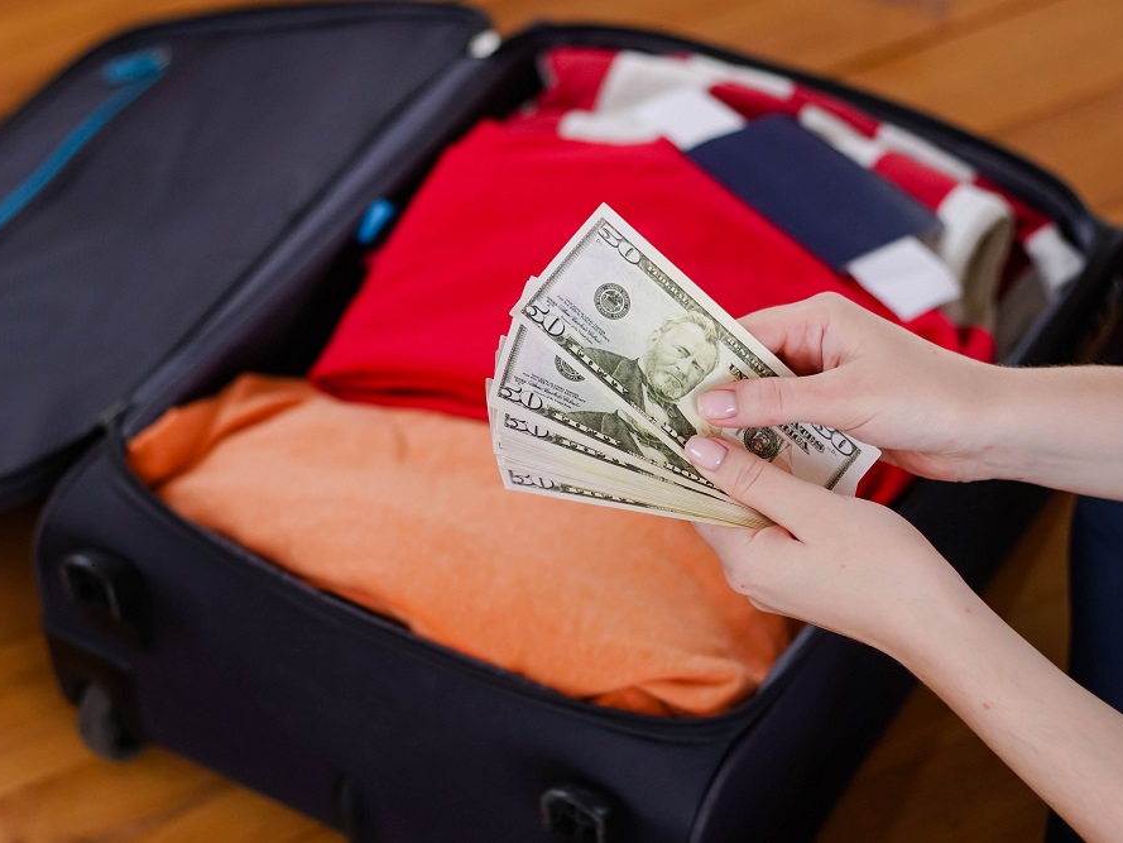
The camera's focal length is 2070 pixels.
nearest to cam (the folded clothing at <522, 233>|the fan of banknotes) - The fan of banknotes.
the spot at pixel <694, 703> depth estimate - 37 inches.
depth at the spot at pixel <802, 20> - 61 inches.
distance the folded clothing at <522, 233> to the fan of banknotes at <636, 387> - 9 inches.
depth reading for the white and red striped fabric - 46 inches.
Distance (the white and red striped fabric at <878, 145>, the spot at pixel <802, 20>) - 16 inches.
